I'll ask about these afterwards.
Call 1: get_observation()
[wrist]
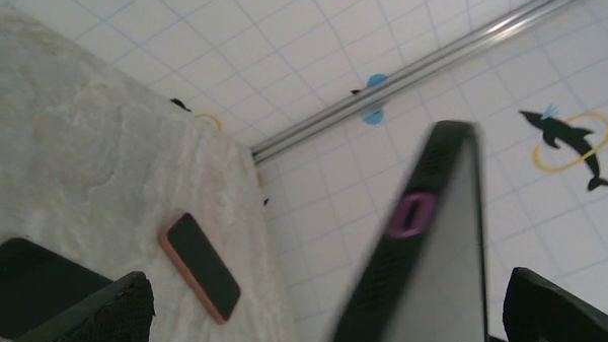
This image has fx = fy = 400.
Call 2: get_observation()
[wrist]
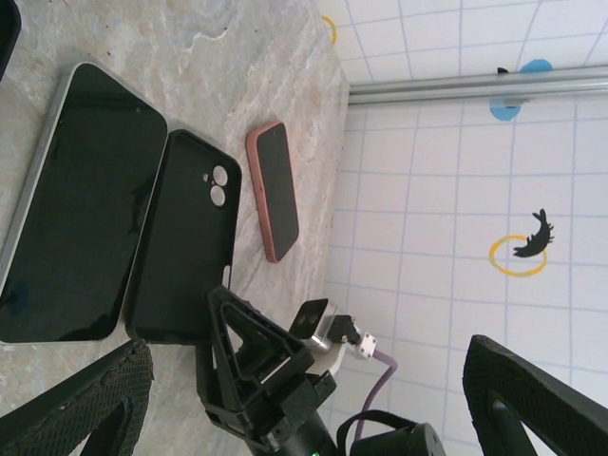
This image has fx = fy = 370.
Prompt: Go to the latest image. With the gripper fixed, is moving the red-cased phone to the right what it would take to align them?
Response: Yep.

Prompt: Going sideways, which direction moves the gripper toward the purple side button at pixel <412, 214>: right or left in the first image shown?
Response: Right.

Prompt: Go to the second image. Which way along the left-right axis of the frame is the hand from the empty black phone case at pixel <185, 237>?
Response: Right.

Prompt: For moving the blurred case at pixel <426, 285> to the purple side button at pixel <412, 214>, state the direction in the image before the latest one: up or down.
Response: Up.

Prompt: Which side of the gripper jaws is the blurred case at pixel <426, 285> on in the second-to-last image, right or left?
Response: Right.

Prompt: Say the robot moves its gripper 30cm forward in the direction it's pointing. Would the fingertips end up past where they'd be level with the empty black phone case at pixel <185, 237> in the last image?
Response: Yep.

